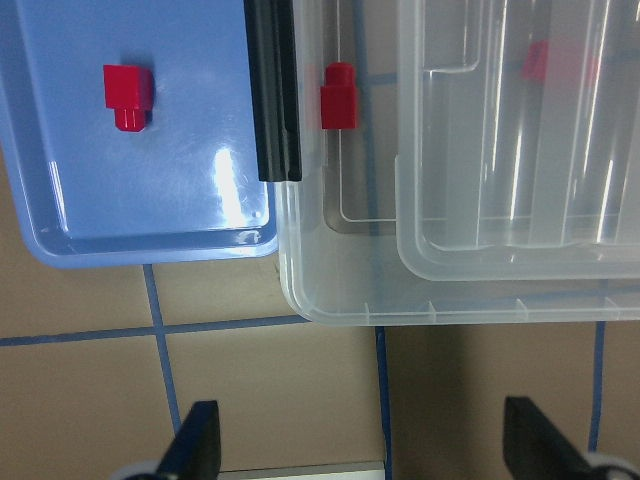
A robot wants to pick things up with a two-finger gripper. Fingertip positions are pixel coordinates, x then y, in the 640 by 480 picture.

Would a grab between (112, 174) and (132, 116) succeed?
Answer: No

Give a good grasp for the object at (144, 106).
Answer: [[107, 113], [165, 81]]

